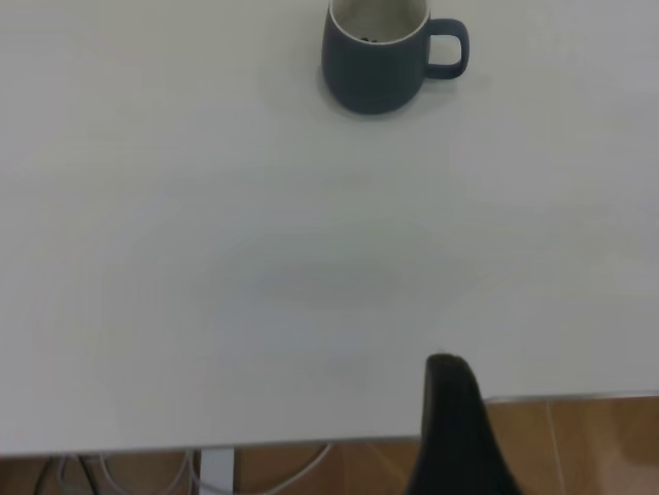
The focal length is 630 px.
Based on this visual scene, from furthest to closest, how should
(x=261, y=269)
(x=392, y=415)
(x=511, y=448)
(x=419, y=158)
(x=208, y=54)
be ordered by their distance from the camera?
1. (x=511, y=448)
2. (x=208, y=54)
3. (x=419, y=158)
4. (x=261, y=269)
5. (x=392, y=415)

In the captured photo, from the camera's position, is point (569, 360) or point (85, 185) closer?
point (569, 360)

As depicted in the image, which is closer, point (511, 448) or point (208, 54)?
point (208, 54)

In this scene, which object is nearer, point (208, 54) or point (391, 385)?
point (391, 385)

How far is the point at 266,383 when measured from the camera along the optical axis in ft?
1.521

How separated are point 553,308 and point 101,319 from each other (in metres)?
0.346

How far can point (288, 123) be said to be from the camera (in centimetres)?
56.0

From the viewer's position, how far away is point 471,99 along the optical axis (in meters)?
0.573

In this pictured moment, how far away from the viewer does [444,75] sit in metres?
0.575

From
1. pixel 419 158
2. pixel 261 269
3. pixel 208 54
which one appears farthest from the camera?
pixel 208 54

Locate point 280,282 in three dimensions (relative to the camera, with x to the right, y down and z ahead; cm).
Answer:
(-4.4, 2.1, 49.7)

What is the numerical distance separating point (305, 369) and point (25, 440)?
0.659ft

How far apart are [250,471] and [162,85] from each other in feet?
3.003

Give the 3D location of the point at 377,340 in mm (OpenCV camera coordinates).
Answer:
(31, 65, 478)

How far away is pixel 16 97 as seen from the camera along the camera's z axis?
56.8cm

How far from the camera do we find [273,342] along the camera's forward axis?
0.476m

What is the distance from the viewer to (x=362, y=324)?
48.3 cm

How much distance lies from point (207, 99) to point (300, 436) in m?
0.308

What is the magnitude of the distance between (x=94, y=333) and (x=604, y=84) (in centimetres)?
48.9

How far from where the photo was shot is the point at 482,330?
48.2cm

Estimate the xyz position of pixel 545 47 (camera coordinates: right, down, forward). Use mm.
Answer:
(196, -195, 599)

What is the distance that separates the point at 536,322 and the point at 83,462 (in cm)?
107.6

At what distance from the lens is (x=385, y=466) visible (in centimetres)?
128.1
